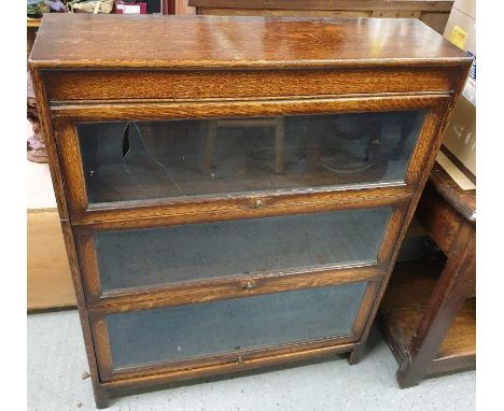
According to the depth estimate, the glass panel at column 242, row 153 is 1.70 m from the camera.
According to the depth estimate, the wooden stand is 2.08 m from the camera.
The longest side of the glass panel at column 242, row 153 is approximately 0.73 m.
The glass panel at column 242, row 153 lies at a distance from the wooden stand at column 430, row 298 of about 0.73 m.
